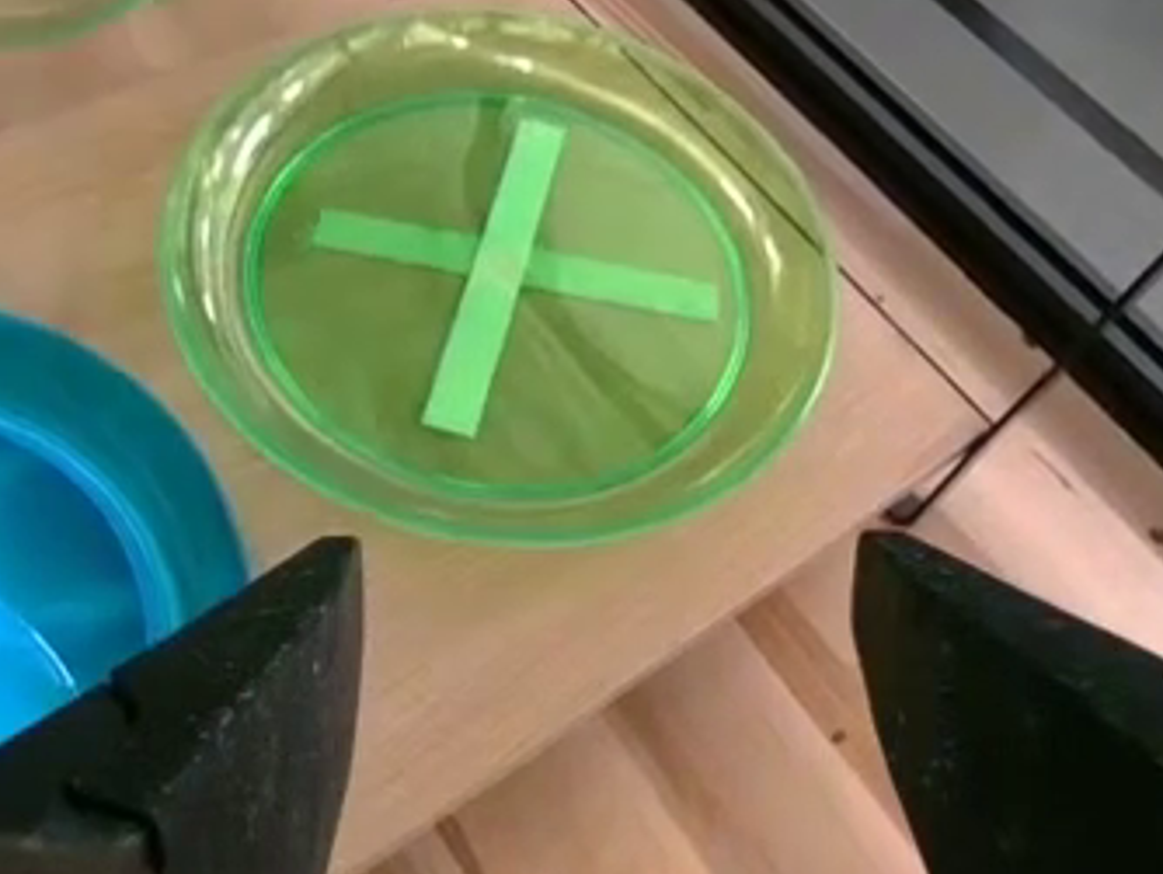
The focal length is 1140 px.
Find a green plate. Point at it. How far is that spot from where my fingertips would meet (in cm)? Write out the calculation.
Where the fingertips would meet: pixel (620, 581), depth: about 10.9 cm
Green plate: pixel (499, 276), depth: about 27.8 cm
Forward = object depth - fingertip depth = 27.8 - 10.9 = 16.9 cm
Right of the fingertips: about -1.3 cm
Down from the fingertips: about -4.6 cm
Distance = sqrt(forward^2 + right^2 + down^2) = sqrt(16.9^2 + (-1.3)^2 + (-4.6)^2) = 17.6 cm
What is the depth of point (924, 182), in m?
0.365
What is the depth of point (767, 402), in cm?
25.7
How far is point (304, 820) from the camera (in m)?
0.084
